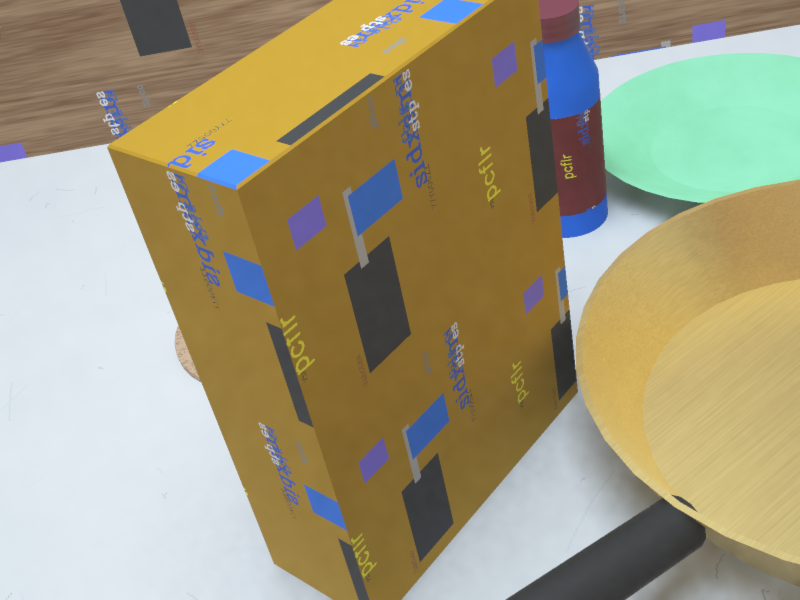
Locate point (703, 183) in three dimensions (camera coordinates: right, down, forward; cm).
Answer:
(17.3, -6.7, 60.8)

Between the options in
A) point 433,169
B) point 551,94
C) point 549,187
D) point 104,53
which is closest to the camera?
point 433,169

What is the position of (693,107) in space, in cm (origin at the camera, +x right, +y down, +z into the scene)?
(18.5, -12.1, 67.1)

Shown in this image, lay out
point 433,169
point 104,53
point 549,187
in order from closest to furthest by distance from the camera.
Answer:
point 433,169
point 549,187
point 104,53

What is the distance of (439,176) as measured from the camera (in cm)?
36.5

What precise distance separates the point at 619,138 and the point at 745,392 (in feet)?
0.717

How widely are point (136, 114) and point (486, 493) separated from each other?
0.752m

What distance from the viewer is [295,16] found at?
102.7 cm

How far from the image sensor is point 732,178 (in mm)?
607

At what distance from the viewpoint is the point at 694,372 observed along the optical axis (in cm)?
49.3

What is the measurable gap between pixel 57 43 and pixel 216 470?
26.61 inches

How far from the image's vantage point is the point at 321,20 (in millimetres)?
371

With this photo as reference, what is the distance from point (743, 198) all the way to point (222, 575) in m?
0.305

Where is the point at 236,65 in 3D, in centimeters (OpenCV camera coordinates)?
(-5.4, -7.8, 35.4)

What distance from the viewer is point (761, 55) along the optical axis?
675 mm

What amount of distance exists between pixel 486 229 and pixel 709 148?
28.9 cm

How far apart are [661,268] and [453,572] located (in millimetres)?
182

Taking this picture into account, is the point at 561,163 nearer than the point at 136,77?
Yes

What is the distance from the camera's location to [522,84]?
389 mm

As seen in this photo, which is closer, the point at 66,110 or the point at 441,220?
the point at 441,220

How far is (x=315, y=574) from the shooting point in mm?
429

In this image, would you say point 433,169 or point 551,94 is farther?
point 551,94

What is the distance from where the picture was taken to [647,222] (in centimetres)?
59.6
